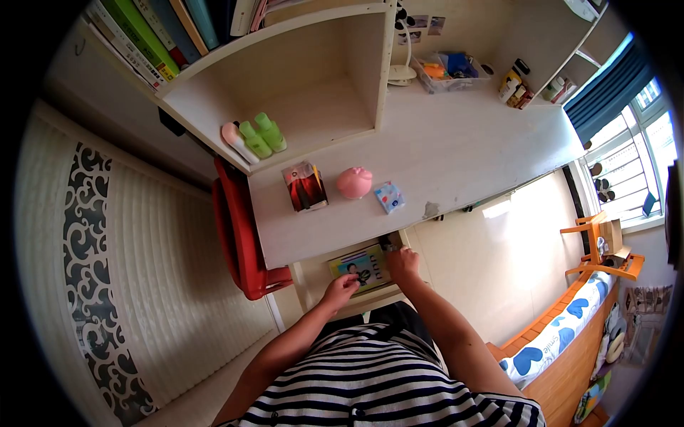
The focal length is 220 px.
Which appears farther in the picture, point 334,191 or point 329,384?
point 334,191

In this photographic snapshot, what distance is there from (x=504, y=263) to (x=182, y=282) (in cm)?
178.8

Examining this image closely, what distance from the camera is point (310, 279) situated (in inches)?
27.15

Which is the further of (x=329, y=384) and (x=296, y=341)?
(x=296, y=341)

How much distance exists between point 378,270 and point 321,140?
1.408 feet

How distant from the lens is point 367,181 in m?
0.516

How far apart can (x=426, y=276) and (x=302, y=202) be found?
3.699 feet

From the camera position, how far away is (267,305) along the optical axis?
1139 mm

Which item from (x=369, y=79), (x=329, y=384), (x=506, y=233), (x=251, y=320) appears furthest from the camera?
(x=506, y=233)

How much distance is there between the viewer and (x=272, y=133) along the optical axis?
49.4 cm

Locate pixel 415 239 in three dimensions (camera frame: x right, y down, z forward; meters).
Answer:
(0.424, 0.154, 1.346)

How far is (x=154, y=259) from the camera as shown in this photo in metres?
0.473

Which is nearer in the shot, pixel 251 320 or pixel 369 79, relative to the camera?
pixel 369 79

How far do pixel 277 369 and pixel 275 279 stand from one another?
0.420 m

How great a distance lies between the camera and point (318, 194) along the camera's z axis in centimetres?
49.6

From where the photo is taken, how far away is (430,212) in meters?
0.555

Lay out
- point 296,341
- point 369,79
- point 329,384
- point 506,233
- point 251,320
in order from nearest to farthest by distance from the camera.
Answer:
point 329,384
point 296,341
point 369,79
point 251,320
point 506,233

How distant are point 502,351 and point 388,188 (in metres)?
1.310

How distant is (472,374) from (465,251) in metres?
1.218

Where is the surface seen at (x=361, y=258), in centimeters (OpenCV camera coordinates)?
(4.0, 13.8, 68.2)

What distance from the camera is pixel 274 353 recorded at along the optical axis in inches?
13.11

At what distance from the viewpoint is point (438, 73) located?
553 mm

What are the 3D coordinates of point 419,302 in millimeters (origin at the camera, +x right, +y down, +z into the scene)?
(153, 189, 427)
